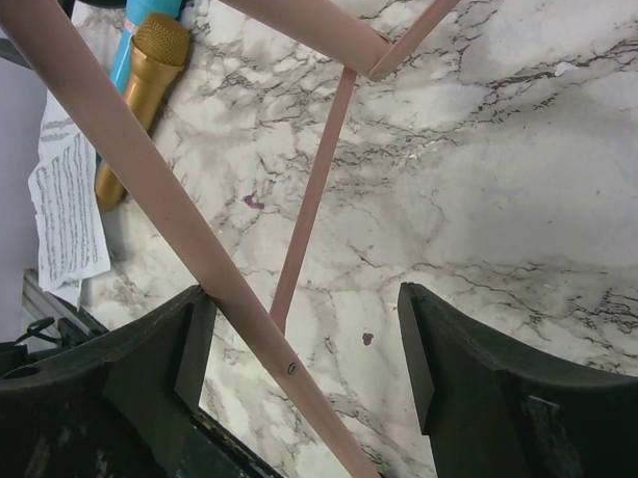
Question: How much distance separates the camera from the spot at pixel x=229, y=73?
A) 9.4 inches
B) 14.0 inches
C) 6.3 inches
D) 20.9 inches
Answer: B)

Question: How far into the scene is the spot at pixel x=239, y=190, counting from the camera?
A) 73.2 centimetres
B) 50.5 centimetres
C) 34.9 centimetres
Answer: C)

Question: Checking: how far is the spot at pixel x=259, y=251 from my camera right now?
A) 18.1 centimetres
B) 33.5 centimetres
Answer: B)

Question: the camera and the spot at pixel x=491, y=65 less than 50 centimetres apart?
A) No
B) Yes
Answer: B)

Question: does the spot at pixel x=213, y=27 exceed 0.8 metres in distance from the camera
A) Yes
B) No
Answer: B)

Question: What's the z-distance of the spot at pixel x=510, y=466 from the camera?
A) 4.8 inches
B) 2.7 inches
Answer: B)

